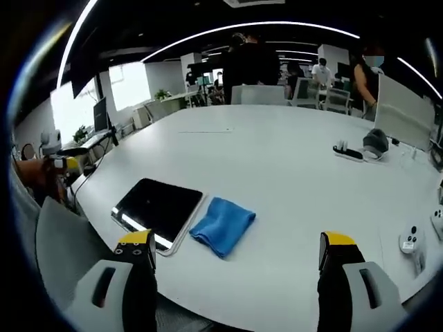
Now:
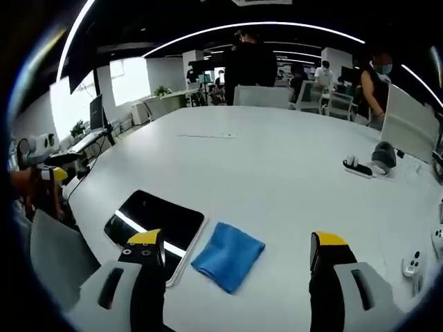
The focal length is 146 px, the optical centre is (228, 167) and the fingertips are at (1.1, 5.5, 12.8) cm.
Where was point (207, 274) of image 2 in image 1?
[203, 240]
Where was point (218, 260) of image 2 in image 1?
[212, 229]
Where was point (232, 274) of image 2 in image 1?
[224, 241]
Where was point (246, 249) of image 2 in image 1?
[237, 218]
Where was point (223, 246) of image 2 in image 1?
[217, 216]
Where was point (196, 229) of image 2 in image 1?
[194, 204]
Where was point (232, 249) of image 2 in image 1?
[225, 219]
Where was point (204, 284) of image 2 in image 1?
[200, 251]
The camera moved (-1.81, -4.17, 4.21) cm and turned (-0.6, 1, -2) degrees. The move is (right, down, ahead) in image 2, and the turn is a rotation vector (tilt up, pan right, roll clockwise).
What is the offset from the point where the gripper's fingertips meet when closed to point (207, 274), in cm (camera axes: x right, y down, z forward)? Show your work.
In image 1: (203, 240)
Lens distortion: too large to triangulate
Depth by eye: about 16.7 cm
Right of the camera: about -3.1 cm
Down from the camera: about 15.3 cm
Offset = (right, down, depth) - fingertips = (-3.1, 15.3, 16.7) - (1.1, 5.5, 12.8) = (-4.2, 9.8, 3.9) cm
Would closing now pinch that exact spot? no
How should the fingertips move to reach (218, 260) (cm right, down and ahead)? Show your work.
In image 1: (212, 229)
Lens distortion: too large to triangulate
Depth by eye: about 18.4 cm
Right of the camera: about -1.6 cm
Down from the camera: about 13.7 cm
Offset = (right, down, depth) - fingertips = (-1.6, 13.7, 18.4) - (1.1, 5.5, 12.8) = (-2.7, 8.2, 5.6) cm
Would closing now pinch that exact spot? no
